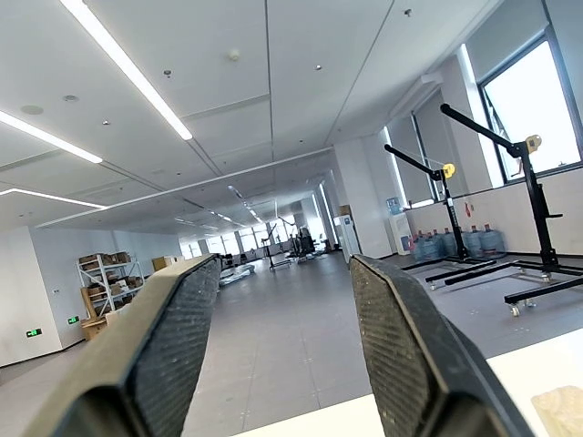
I'm trying to tell which is farther from the camera, the spot at pixel (x=378, y=327) or the spot at pixel (x=71, y=22).
spot at pixel (x=71, y=22)
For the spot at pixel (x=565, y=381) and the spot at pixel (x=404, y=320), which is farther from the camera?
spot at pixel (x=565, y=381)
Looking at this photo, what's the depth of the spot at pixel (x=199, y=354) in mm? Leave out the unit.
81
Relative to the camera, is the spot at pixel (x=103, y=38) farther off than the spot at pixel (x=364, y=422)? Return a boolean.
True
